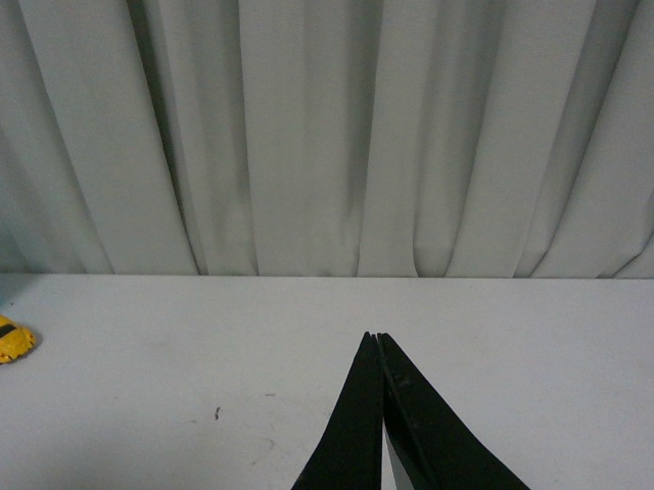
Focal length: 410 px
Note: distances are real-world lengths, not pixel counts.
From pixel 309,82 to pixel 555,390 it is 16.4 inches.
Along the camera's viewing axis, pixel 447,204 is 20.3 inches out.
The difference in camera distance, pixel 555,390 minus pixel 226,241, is -6.2 inches.
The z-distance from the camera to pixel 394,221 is 20.7 inches.
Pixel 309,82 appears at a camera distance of 17.2 inches.
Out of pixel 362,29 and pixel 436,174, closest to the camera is pixel 362,29.
